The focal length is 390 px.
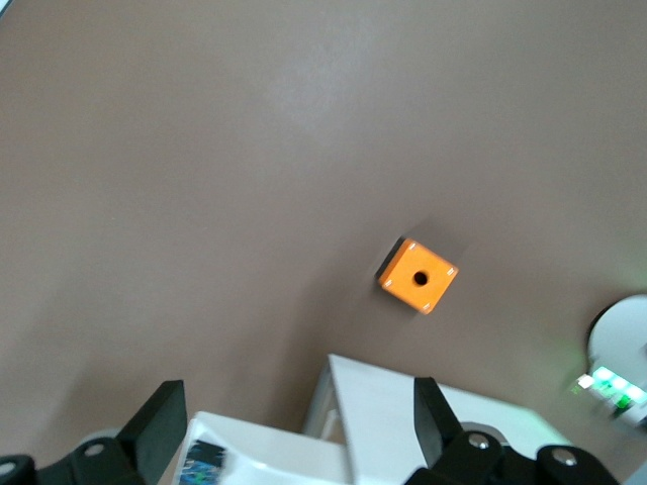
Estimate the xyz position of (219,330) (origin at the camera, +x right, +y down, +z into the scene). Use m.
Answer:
(-0.159, 0.130, 0.584)

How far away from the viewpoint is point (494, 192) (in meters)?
0.572

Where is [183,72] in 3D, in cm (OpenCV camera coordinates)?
(-19.2, -23.1, 52.3)

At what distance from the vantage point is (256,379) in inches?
23.61

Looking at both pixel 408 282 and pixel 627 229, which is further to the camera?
pixel 627 229

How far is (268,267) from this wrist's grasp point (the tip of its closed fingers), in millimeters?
416

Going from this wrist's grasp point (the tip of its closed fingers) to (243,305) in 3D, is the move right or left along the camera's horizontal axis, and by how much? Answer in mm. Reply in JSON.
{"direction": "left", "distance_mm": 112}

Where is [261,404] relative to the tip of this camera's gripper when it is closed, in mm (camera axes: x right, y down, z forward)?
(-90, 191, 443)

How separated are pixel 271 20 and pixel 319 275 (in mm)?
355

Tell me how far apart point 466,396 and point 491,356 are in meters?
0.075

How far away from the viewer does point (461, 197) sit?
57.1cm

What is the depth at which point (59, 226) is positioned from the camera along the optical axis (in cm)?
54.7

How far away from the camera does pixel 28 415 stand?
588 millimetres

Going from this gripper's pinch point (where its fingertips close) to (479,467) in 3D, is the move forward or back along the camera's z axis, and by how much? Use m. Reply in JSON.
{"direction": "back", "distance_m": 0.070}

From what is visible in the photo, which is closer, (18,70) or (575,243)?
(18,70)

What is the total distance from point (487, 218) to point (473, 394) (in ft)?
0.918

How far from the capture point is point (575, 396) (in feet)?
2.083

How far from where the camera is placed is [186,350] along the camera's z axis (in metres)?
0.586

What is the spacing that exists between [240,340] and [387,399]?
0.232 metres

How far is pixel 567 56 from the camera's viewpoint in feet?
1.787

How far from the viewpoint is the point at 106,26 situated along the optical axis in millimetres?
508

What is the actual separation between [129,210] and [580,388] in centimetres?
75.3

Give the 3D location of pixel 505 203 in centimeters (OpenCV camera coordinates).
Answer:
(26.6, -6.0, 57.5)

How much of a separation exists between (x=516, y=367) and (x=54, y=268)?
0.714m

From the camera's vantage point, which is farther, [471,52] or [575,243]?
[575,243]
